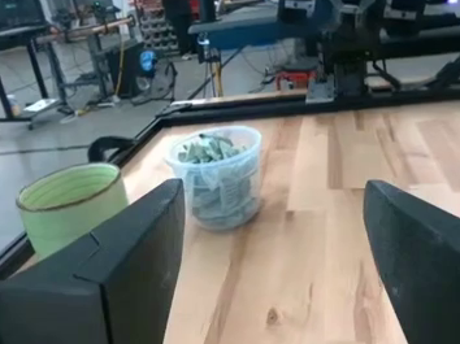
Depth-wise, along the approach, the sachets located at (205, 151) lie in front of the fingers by 0.264 meters.
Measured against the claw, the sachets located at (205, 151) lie left.
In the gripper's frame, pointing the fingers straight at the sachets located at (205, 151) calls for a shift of 0.041 meters left and 0.101 meters down.
